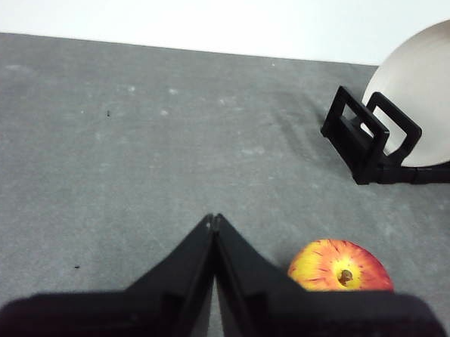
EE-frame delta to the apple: Right: 9 centimeters; down: 9 centimeters; forward: 9 centimeters.
